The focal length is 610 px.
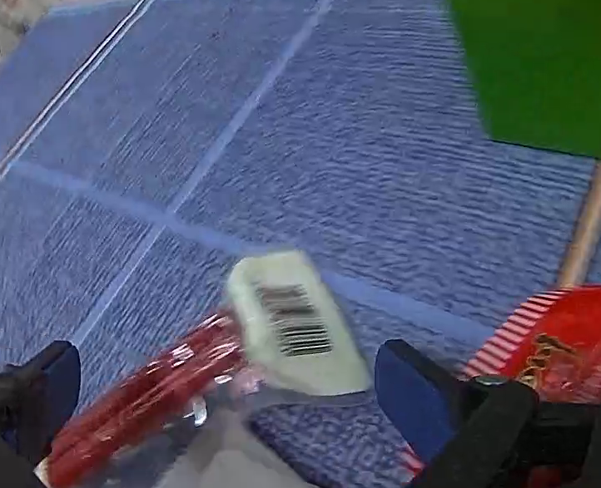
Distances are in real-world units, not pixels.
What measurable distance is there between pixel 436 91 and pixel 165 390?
0.14 m

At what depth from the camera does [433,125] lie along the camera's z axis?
0.709ft

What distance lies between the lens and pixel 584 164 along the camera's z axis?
0.18m

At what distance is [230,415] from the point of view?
0.563 ft

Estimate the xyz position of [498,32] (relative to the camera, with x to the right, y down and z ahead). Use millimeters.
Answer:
(56, -57, 159)

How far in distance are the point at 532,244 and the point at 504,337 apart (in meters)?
0.03

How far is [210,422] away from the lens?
0.568 feet

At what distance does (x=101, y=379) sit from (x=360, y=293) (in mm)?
99

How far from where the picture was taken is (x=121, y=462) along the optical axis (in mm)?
179

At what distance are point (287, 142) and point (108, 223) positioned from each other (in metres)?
0.09

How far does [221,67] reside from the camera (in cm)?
29.9

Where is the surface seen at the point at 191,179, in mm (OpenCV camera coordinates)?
(-46, -27, 257)

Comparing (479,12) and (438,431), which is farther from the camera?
(479,12)

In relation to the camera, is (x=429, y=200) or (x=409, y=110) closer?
(x=429, y=200)

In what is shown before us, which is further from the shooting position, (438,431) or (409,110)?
(409,110)

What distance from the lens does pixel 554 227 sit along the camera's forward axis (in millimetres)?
174

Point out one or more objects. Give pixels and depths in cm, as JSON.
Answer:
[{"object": "sausage pack", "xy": [145, 406], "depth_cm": 17.2}]

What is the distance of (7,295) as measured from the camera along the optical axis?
0.875 feet
